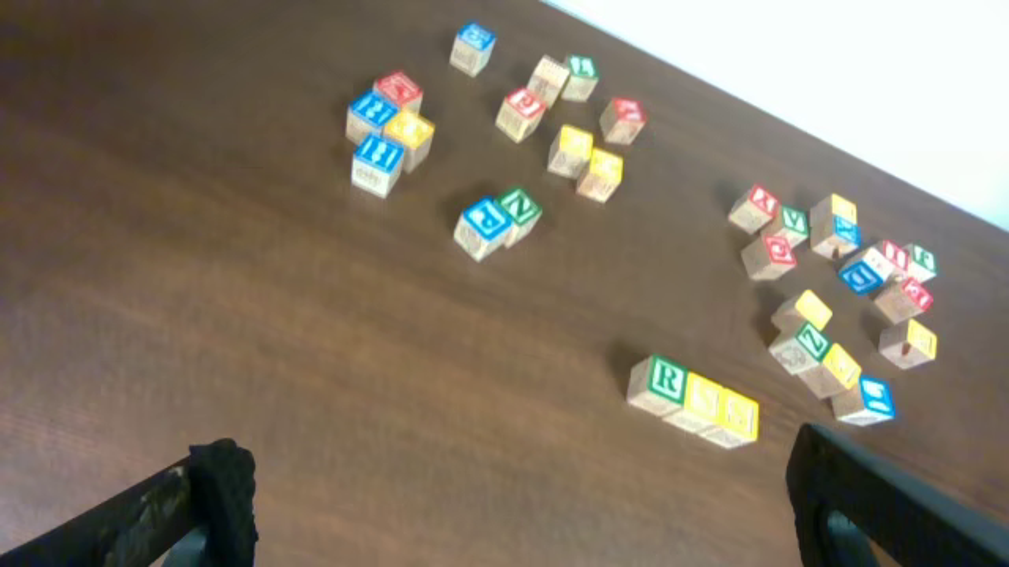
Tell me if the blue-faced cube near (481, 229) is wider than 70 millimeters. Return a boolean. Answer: False
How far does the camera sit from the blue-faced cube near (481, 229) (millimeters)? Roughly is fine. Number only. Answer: 381
